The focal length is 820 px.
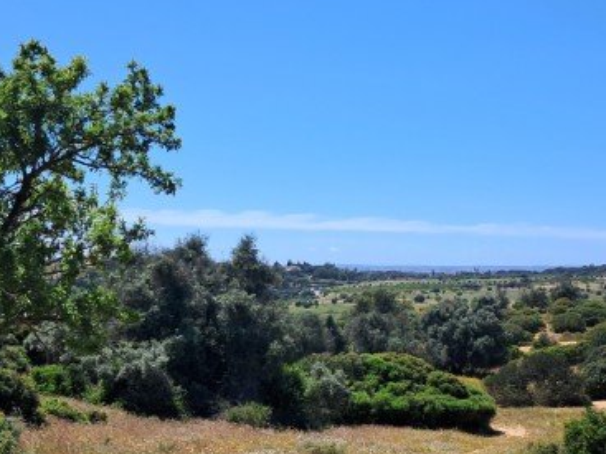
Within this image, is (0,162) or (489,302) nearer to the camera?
(0,162)

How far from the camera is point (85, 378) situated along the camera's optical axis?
29083mm

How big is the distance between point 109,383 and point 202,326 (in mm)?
3981

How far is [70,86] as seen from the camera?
34.2 ft

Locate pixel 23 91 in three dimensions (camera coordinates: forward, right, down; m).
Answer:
(10.16, -3.31, -1.61)

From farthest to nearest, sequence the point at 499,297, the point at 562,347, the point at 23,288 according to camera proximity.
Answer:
the point at 499,297
the point at 562,347
the point at 23,288

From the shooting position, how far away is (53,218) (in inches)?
405

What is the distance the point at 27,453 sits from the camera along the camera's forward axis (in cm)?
1602

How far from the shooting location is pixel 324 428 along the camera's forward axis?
29.4m

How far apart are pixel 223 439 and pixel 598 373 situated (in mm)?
23507

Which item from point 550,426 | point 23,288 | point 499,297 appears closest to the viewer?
point 23,288

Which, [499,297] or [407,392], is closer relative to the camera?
[407,392]

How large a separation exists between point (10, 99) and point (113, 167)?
1.44 metres

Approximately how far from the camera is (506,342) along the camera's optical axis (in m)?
47.8

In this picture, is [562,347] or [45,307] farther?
[562,347]

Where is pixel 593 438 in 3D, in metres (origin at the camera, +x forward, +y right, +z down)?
(14.78, 5.41, 3.94)

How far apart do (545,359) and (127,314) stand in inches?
1252

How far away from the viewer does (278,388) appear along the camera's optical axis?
30.5m

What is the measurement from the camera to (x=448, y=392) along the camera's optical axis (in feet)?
105

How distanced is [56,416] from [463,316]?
29.5m

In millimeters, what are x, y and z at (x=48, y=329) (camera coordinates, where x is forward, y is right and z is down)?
(10834, -3255, 1336)

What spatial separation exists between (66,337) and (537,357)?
3230 cm

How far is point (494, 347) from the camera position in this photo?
153 ft
